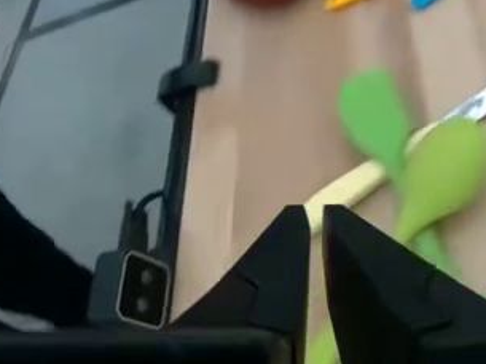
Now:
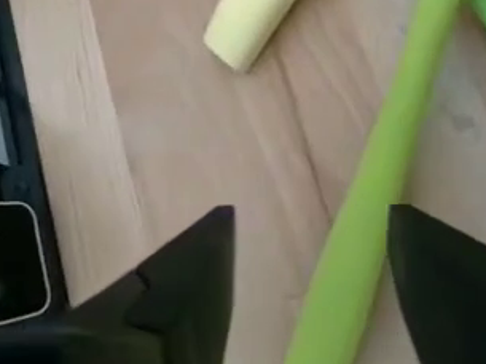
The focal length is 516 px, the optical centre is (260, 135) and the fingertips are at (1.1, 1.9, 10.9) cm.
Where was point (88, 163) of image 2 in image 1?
[203, 258]
